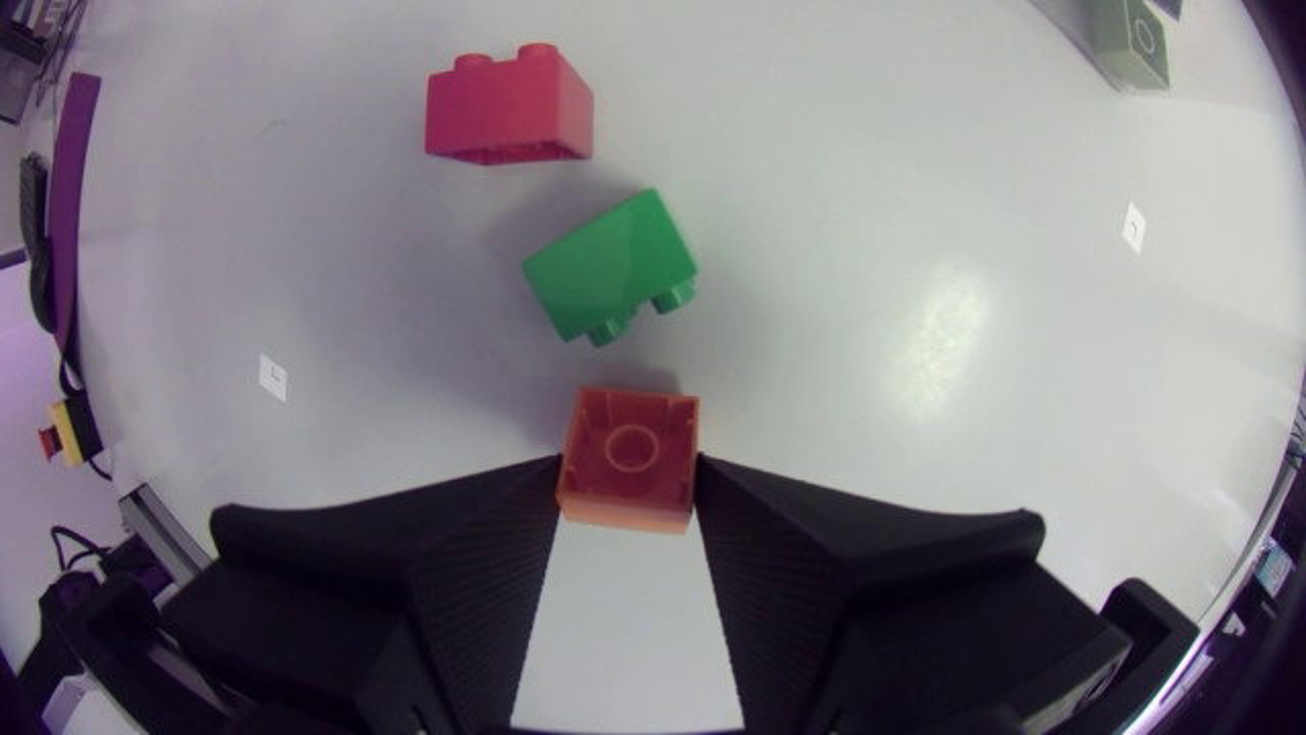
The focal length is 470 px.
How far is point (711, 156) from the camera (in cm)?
11.1
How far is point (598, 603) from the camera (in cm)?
15.4
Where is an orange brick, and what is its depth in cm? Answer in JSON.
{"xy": [627, 460], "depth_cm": 13.3}
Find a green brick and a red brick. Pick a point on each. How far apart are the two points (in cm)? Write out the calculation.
Green brick: at (609, 266), depth: about 9.0 cm
Red brick: at (511, 107), depth: about 8.3 cm
Offset in the image plane: about 3.8 cm
Depth offset = 9.0 - 8.3 = 0.7 cm
Distance = sqrt(offset in the image plane^2 + depth offset^2) = sqrt(3.8^2 + 0.7^2) = 3.9 cm
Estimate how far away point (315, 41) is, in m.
0.11
